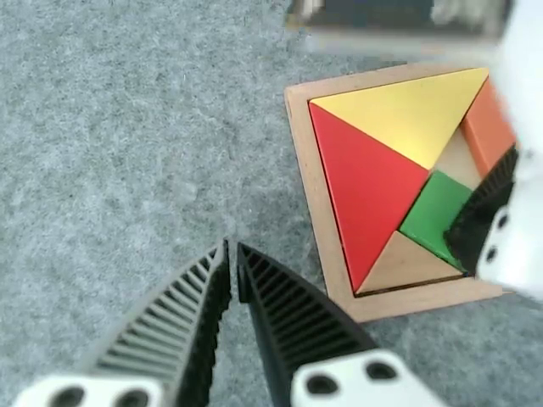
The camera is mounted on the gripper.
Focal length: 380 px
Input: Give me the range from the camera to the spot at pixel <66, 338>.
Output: Estimated at 6 inches.
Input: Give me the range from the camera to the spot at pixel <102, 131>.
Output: Estimated at 7 inches.
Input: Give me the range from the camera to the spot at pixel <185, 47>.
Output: Estimated at 7 inches.
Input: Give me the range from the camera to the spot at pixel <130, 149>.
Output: Estimated at 7 inches.
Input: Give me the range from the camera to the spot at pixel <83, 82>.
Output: Estimated at 7 inches.
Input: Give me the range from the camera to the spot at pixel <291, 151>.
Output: Estimated at 7 inches.
